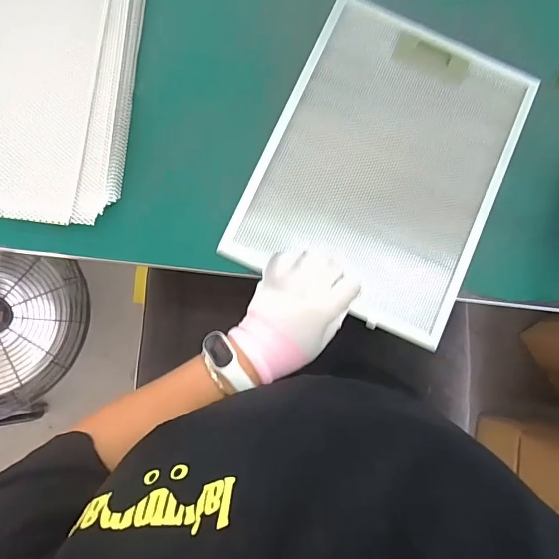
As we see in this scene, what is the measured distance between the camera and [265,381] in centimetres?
40.4

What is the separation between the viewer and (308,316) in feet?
1.318

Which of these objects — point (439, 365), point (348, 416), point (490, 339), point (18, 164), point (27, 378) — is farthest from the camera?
point (490, 339)

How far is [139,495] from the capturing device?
0.252 m

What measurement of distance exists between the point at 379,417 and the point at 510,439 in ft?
2.885

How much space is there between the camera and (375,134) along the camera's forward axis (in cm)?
47.9

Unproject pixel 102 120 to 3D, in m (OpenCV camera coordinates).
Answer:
(-0.183, -0.164, 0.432)

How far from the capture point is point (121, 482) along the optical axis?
10.27 inches

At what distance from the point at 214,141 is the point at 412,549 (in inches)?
16.02

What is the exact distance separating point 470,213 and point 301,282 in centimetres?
21.9

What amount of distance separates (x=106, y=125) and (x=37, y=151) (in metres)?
0.074

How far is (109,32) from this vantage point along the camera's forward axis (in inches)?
17.38

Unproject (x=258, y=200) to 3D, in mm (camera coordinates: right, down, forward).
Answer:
(-23, -86, 458)

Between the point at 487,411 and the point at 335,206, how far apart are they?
95.7 centimetres

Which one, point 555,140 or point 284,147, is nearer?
point 284,147

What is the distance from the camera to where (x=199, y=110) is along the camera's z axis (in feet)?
1.518

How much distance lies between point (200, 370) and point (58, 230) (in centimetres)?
20.9

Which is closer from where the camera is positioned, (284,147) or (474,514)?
(474,514)

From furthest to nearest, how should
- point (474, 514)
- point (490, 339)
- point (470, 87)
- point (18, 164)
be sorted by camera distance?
point (490, 339) → point (470, 87) → point (18, 164) → point (474, 514)

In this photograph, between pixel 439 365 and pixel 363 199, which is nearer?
pixel 363 199

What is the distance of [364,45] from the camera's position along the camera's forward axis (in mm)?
485

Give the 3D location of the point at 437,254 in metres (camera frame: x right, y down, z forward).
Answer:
(0.176, -0.028, 0.467)

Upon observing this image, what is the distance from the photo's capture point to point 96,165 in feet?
1.407
